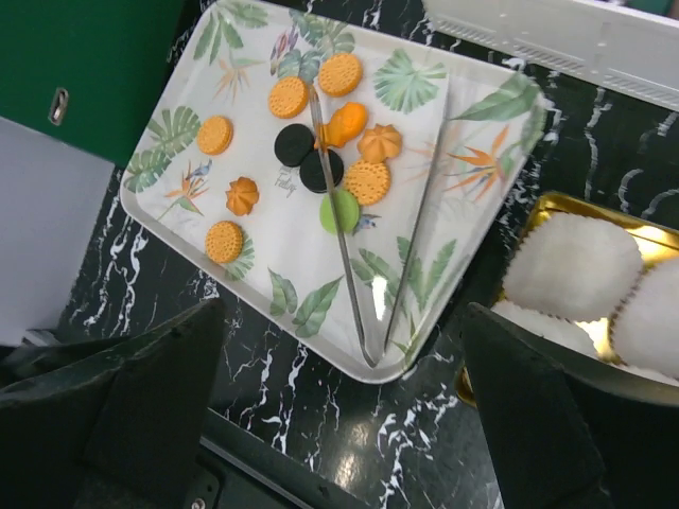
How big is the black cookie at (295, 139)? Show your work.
True size ≈ 4.4 cm
Edge pixels: (280, 160), (306, 127)
Size in pixels = √((306 − 280)² + (160 − 127)²) = 42 px
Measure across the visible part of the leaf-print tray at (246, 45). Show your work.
True size ≈ 30.6 cm
Edge pixels: (246, 299), (392, 37)
Size in pixels = √((392 − 246)² + (299 − 37)²) = 300 px
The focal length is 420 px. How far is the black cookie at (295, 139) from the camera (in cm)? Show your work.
Distance from the camera = focal length × true size / size in pixels = 420 × 4.4 / 42 = 44.0 cm
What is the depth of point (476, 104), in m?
0.38
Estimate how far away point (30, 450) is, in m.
0.06
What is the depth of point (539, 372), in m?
0.09
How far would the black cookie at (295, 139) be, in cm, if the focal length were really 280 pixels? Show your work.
Distance from the camera = focal length × true size / size in pixels = 280 × 4.4 / 42 = 29.3 cm
